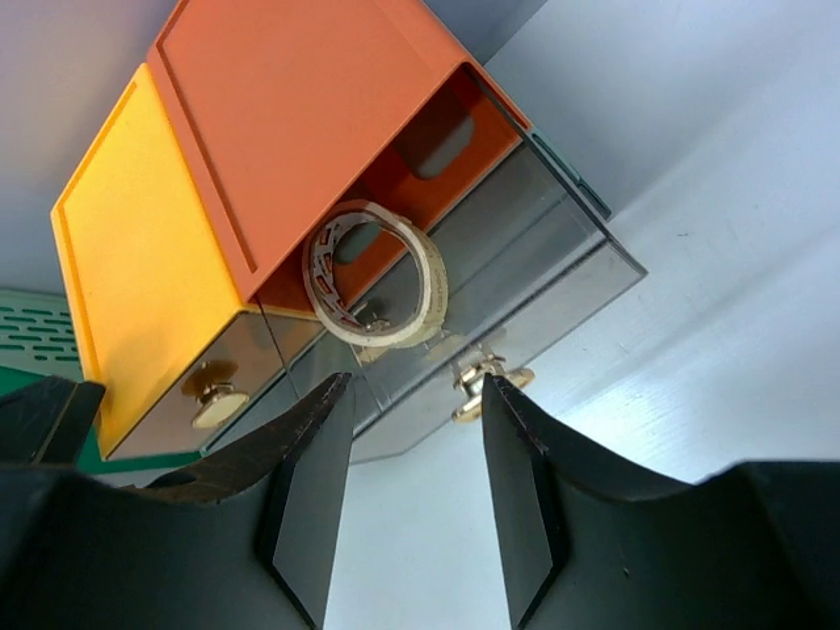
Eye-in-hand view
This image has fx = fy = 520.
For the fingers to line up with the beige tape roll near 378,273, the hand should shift 2.3 centimetres to the left.
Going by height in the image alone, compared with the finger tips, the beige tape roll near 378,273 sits higher.
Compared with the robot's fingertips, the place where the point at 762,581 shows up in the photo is lower.
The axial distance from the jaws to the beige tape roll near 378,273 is 14.0 centimetres.
